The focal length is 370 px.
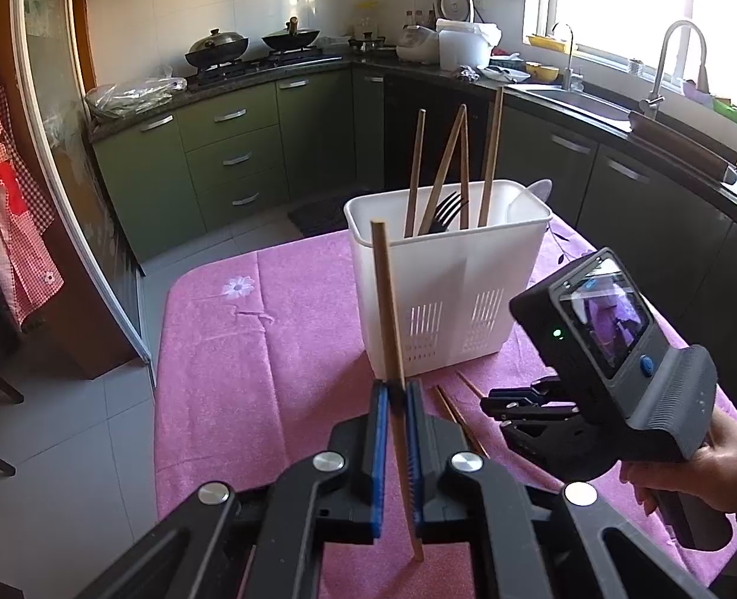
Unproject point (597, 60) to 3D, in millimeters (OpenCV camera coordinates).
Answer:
(910, -983, 1030)

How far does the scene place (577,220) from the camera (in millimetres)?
914

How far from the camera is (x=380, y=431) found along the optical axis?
94mm

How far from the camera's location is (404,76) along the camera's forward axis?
128.3cm

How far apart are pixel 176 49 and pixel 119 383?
1679mm

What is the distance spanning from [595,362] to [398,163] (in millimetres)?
1605

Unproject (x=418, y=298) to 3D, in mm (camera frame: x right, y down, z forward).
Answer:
(35, -1, 258)

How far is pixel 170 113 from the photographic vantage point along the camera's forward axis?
4.147 ft

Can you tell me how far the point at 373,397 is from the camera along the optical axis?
0.111 meters

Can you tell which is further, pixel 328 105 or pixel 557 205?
pixel 328 105

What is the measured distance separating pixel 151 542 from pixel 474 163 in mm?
1324

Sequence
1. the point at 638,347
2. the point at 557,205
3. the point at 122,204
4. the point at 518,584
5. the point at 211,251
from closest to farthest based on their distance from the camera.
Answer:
1. the point at 518,584
2. the point at 638,347
3. the point at 557,205
4. the point at 122,204
5. the point at 211,251

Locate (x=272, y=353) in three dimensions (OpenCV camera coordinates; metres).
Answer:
(-0.099, 0.054, 0.362)

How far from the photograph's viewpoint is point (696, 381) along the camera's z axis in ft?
0.426

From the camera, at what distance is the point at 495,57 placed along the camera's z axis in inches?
46.28

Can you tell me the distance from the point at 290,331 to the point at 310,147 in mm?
1596

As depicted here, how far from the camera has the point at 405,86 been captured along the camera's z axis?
51.30 inches

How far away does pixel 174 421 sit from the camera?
0.999 feet

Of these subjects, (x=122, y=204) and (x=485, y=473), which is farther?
(x=122, y=204)

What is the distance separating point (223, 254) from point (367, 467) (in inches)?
72.56

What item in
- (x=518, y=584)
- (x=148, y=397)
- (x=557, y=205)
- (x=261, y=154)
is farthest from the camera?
(x=261, y=154)

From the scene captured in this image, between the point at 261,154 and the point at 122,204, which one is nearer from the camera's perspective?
the point at 122,204

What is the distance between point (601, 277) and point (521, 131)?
980mm
